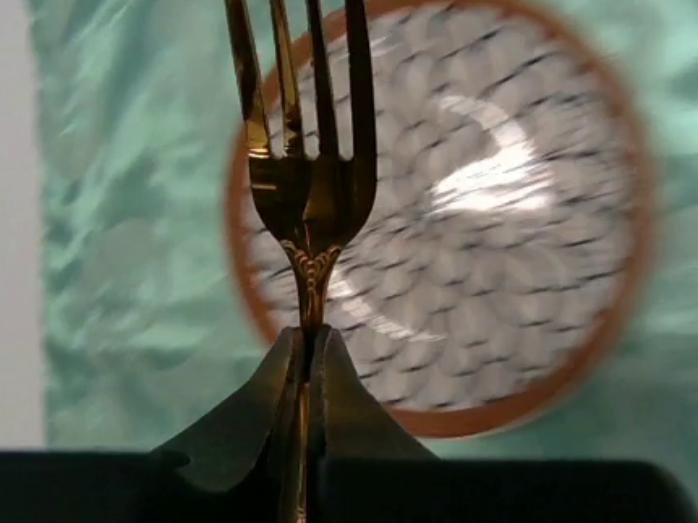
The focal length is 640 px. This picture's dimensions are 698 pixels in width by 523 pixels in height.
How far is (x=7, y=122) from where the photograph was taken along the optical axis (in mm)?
461

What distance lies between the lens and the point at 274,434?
0.086 meters

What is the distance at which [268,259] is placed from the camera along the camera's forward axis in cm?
33.6

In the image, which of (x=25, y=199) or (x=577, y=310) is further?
(x=25, y=199)

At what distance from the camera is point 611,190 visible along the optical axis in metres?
0.262

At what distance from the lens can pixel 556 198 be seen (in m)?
0.282

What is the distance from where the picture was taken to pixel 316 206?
0.133 metres

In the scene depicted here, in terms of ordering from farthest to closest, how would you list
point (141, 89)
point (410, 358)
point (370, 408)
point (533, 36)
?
point (141, 89) > point (410, 358) > point (533, 36) > point (370, 408)

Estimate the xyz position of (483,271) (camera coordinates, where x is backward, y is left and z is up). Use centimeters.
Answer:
(-29.9, -6.3, -0.5)

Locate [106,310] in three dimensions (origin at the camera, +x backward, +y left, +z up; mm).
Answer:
(-416, 161, -32)

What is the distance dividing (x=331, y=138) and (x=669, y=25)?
0.207 meters

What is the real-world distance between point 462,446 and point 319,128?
21.6 cm

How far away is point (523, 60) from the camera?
277 mm

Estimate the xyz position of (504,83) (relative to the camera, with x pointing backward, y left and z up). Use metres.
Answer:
(-0.287, -0.070, 0.080)

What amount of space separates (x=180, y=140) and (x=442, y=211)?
0.566 feet

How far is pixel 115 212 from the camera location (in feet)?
1.344

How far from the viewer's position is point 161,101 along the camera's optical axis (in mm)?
389

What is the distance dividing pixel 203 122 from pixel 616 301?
0.814ft

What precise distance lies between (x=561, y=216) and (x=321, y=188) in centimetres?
17.8

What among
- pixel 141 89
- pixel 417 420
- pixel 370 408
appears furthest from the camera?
pixel 141 89

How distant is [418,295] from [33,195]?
0.989 ft

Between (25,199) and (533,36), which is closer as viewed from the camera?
(533,36)

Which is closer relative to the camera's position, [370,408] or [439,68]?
[370,408]
